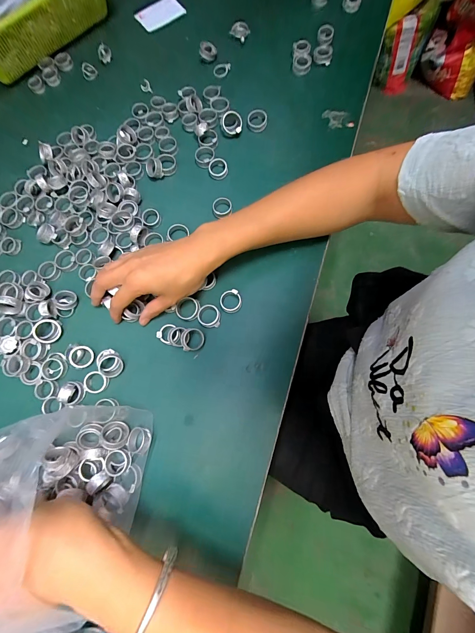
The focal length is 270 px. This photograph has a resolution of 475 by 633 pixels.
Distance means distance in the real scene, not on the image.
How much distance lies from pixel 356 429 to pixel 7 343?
423 millimetres

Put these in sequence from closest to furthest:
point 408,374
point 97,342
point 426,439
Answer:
1. point 426,439
2. point 408,374
3. point 97,342

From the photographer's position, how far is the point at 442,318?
0.673 ft

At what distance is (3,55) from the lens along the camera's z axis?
1.381 ft

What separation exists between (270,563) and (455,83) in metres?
2.09

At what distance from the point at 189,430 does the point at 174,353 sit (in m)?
0.09

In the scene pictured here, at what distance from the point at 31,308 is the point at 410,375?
0.41m

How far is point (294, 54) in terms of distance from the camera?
0.40m

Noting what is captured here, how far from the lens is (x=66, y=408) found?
30.0 centimetres

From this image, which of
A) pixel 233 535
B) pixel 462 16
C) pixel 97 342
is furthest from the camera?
pixel 462 16

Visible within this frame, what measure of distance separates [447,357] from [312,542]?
100.2 cm

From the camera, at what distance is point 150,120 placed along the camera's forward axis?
0.41m

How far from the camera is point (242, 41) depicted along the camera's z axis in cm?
44.2

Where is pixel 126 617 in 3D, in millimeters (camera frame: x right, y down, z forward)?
(-75, 203, 184)

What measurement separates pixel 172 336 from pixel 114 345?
7.4 centimetres

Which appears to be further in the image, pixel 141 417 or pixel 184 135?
pixel 184 135

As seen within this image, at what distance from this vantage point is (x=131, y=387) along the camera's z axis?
31.0 centimetres

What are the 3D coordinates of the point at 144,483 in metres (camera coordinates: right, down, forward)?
(-0.097, 0.175, 0.287)

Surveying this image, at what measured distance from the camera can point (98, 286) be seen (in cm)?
30.2

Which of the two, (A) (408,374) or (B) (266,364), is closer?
(A) (408,374)

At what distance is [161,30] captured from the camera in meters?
0.50

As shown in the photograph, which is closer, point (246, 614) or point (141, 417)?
point (246, 614)

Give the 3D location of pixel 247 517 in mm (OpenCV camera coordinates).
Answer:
(10, 204, 278)
